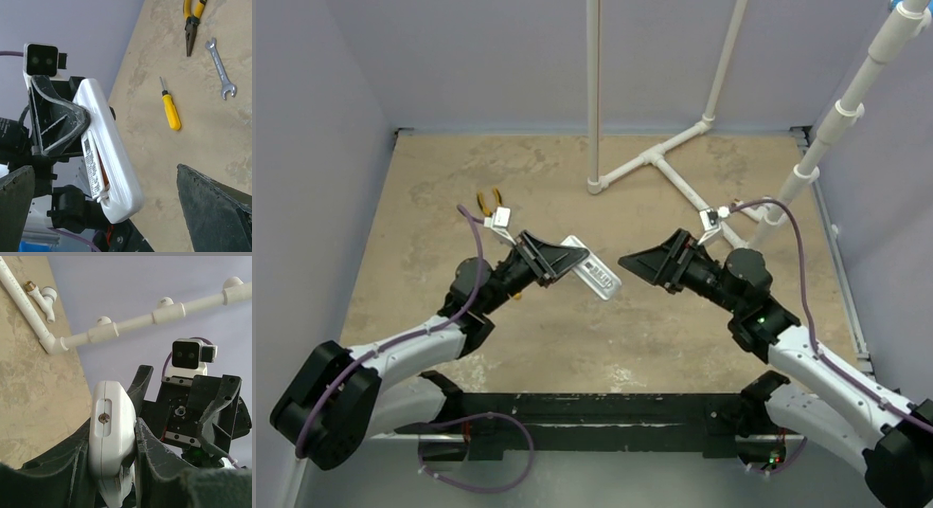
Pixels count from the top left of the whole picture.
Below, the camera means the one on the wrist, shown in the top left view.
- Which is closer to where the photo was taken from, the yellow screwdriver @ [170, 109] or the silver wrench @ [220, 68]?
- the silver wrench
- Is the remote @ [114, 153] nearer than 10 cm to the camera or not?
- no
- I need to know if the spot at pixel [172, 138] is closer than 30 cm to the camera.
- no
- How far is the orange-copper battery @ [101, 168] from me, looking through this camera?
- 19.9 cm
- Please tell me the depth of the spot at pixel [35, 51] as seen from the camera.
- 30.6 cm
- quick q: the spot at pixel [225, 247] under 16 cm from the cam?
- yes
- What depth does the camera see the spot at pixel [167, 146] at?
- 47.2 cm
- Depth estimate for the spot at pixel [243, 160], please.
- 33.3 cm
